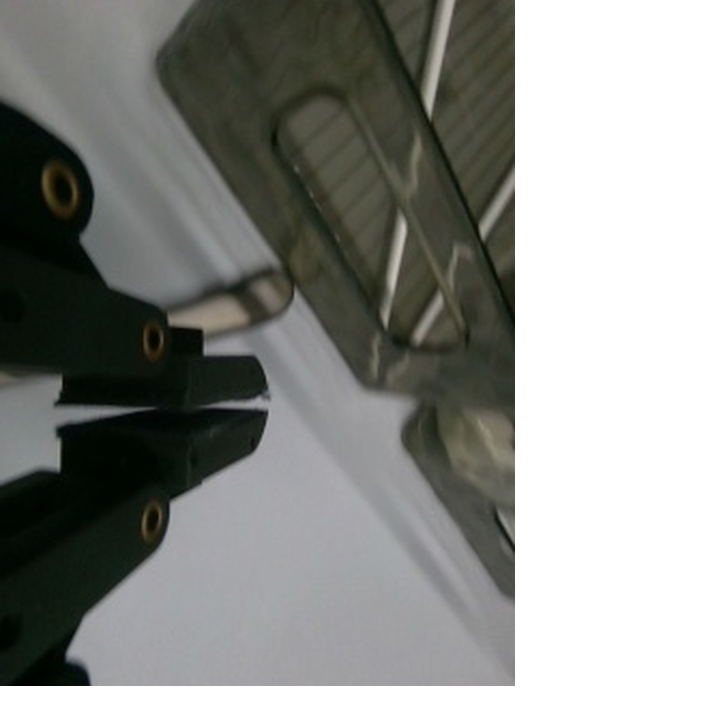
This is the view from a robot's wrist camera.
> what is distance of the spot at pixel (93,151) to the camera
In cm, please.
14.2
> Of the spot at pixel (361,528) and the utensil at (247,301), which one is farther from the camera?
spot at pixel (361,528)
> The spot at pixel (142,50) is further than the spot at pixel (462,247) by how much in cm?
3.2
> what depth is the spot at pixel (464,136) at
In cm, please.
23.7
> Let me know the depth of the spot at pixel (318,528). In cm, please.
19.1
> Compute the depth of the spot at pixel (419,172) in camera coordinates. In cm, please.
11.1
